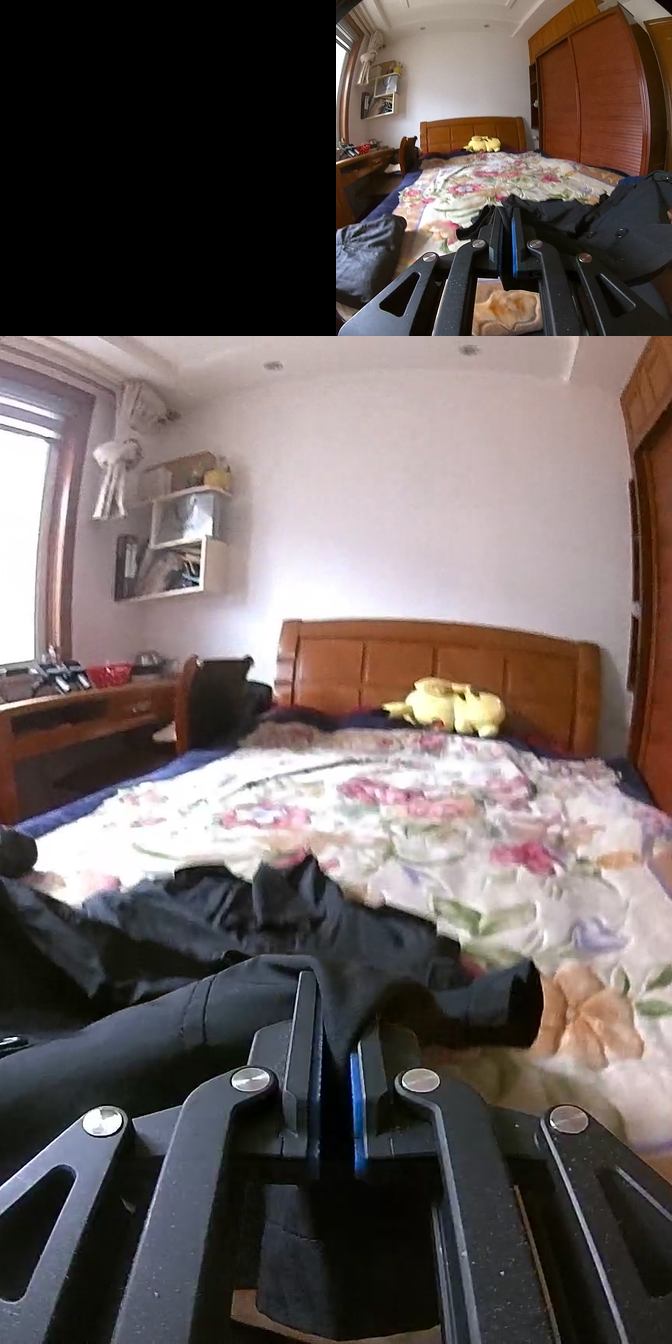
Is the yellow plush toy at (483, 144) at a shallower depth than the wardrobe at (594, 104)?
No
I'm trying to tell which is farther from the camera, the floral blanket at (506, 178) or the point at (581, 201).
Farther: the floral blanket at (506, 178)
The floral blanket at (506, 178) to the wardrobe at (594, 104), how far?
That's roughly 960 millimetres.
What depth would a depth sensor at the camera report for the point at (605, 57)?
The depth is 850 millimetres.
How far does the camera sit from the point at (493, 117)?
Maybe 2148 millimetres.
